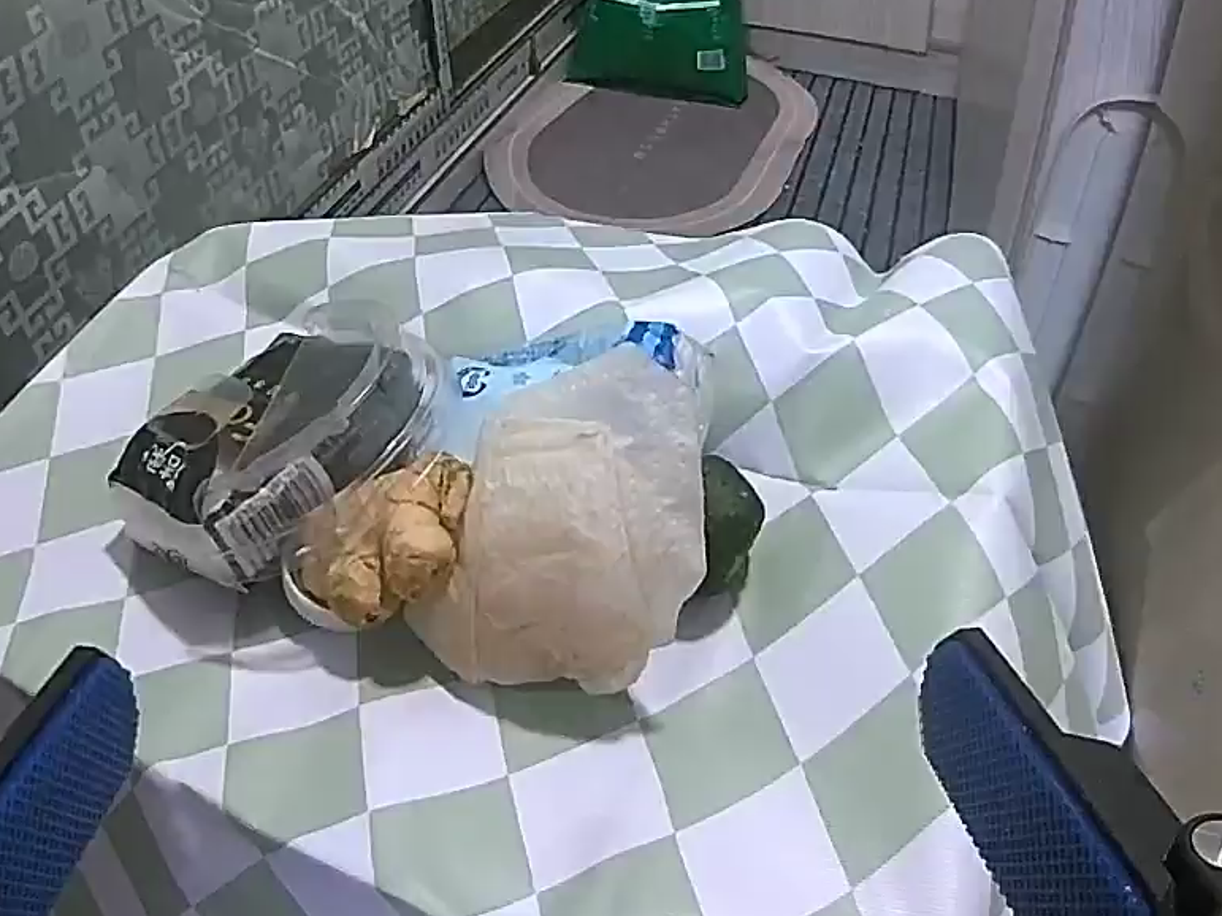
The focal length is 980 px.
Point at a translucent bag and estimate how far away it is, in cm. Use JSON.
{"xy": [584, 522], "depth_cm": 18.9}
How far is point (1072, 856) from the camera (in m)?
0.070
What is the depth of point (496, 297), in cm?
29.7
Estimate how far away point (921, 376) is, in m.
0.253
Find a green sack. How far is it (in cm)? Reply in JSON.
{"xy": [663, 21], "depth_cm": 130.0}
